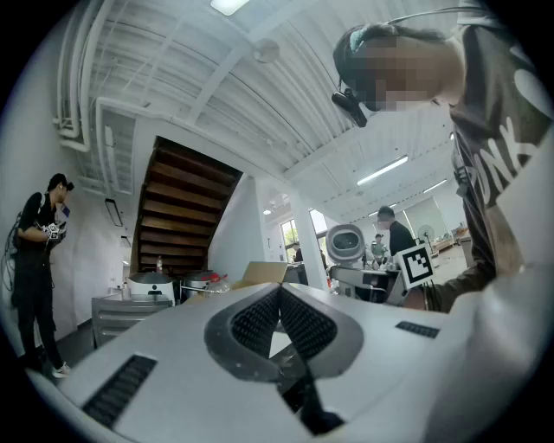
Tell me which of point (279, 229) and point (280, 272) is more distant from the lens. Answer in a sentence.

Seen from the camera, of point (279, 229) and point (280, 272) the further one is point (279, 229).

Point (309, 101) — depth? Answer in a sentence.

The distance from the camera to point (309, 101) is 1.16 m.

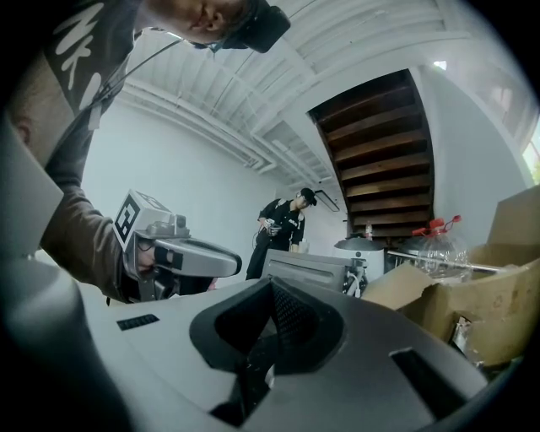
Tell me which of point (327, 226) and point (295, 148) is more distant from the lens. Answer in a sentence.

Seen from the camera, of point (327, 226) and point (295, 148) the further one is point (327, 226).

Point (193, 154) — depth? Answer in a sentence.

The distance from the camera to point (193, 154) is 1.70 m.

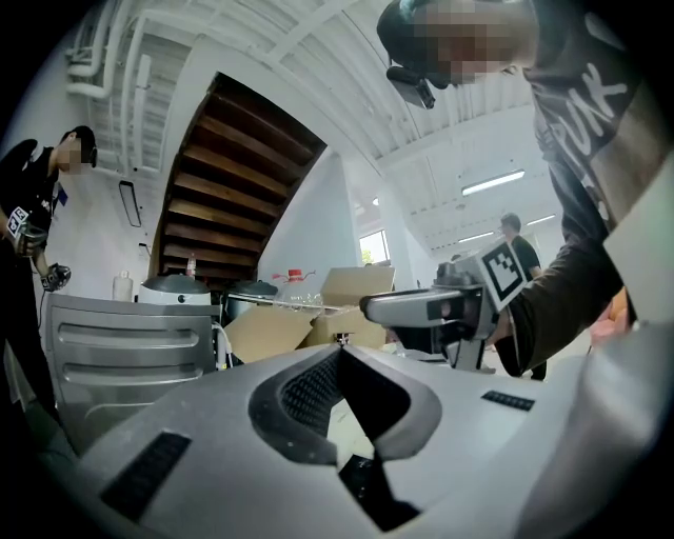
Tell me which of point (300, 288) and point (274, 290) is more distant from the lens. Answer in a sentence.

Seen from the camera, of point (300, 288) and point (274, 290) the further one is point (274, 290).

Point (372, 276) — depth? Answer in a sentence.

The distance from the camera to point (372, 276) is 1.14 m.

